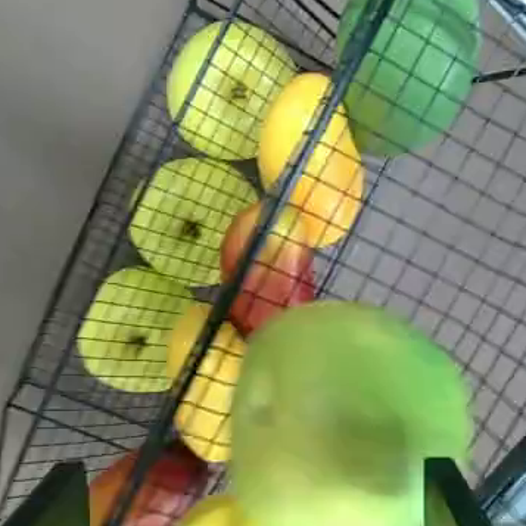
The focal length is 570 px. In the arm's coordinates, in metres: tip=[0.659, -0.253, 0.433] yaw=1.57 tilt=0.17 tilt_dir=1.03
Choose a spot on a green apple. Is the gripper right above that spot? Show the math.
Green apple: at (349, 422)
Going straight down, the gripper lands at: (254, 425)
Error right in the picture: about 0.027 m
Error up in the picture: about 0.006 m
Picture right, in the arm's axes = (cos(yaw), sin(yaw)) = (cos(1.57), sin(1.57)) = (0.001, 1.000)
Picture up, in the arm's axes = (-sin(yaw), cos(yaw)) = (-1.000, 0.001)
Move = error right * picture right + error up * picture up = 0.027 * (0.001, 1.000) + 0.006 * (-1.000, 0.001) = (-0.006, 0.027) m
Target = tip + move = (0.659, -0.253) + (-0.006, 0.027) = (0.653, -0.226) m
Length of the move = sqrt((-0.006)^2 + 0.027^2) = 0.028 m
Lined up (within 0.02 m)? 0.028 >= 0.02, so no
